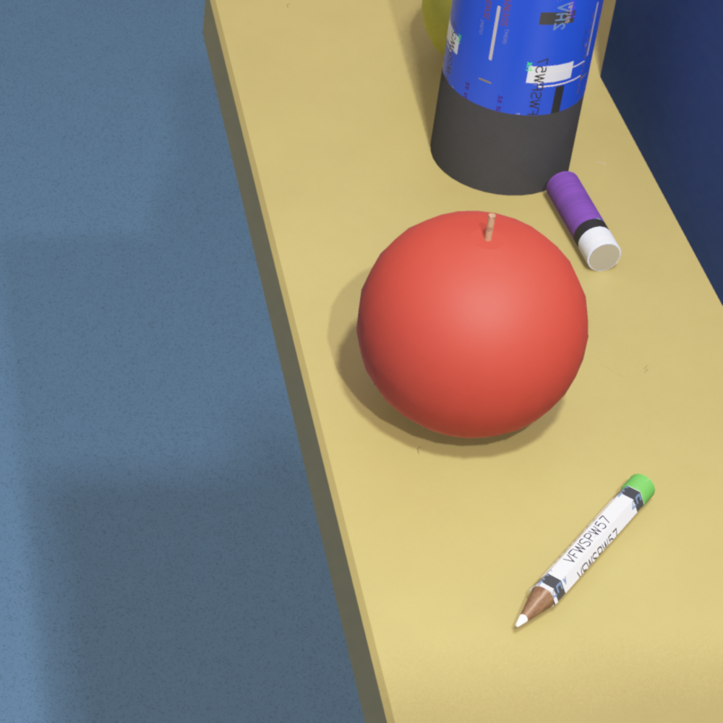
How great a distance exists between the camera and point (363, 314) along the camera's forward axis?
2.589 ft

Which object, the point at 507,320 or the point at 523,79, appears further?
the point at 523,79

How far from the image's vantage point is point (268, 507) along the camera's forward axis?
2.030 m

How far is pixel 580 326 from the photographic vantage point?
2.568 ft

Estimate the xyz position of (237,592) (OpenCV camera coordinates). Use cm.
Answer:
(-10.7, 20.0, 194.4)

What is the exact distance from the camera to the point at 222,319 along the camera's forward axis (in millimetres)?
2231

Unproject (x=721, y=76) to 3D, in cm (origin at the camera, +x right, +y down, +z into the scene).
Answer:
(14.1, -11.1, 87.8)

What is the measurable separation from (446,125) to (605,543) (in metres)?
0.232

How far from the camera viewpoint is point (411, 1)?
41.16 inches

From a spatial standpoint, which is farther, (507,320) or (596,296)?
(596,296)

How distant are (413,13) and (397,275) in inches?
11.52

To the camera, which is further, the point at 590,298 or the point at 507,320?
the point at 590,298

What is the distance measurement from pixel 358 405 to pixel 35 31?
1864mm

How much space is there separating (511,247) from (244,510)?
126.9 cm

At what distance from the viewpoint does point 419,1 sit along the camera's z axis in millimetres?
1047

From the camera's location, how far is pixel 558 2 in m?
0.875

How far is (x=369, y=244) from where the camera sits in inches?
35.27
